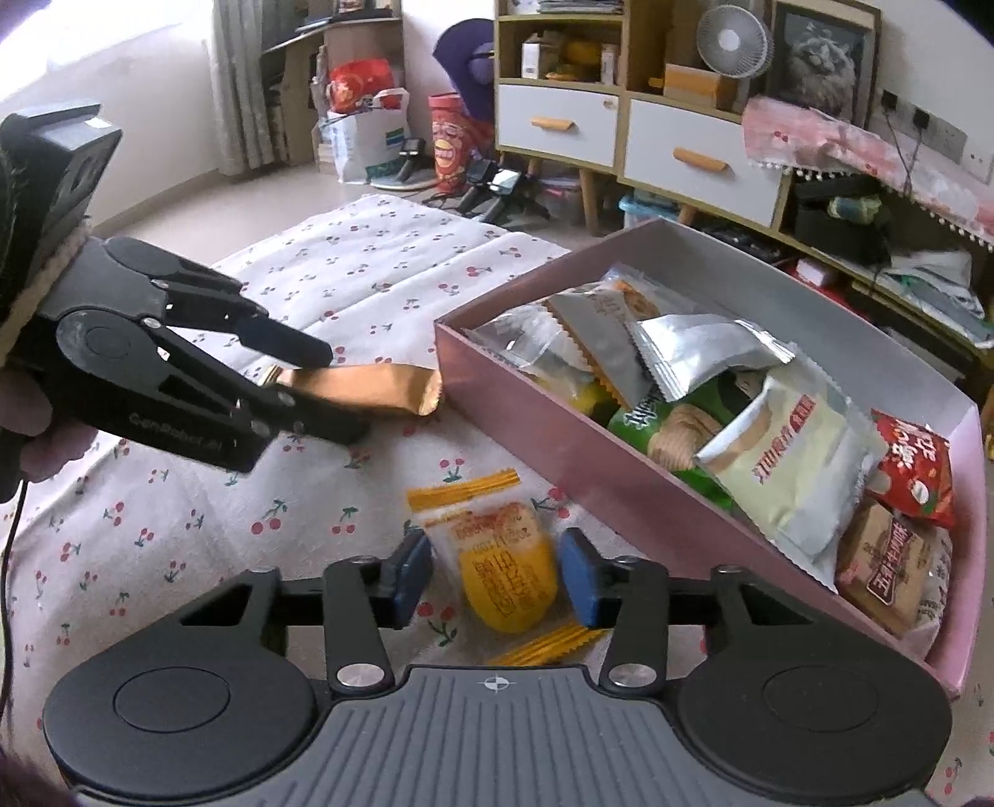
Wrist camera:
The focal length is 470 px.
the yellow packet at pixel (484, 527) breadth - 3.3 centimetres
spatial distance the yellow packet at pixel (484, 527) to the pink box at pixel (647, 505) - 5.4 centimetres
the pink box observed depth - 14.8 centimetres
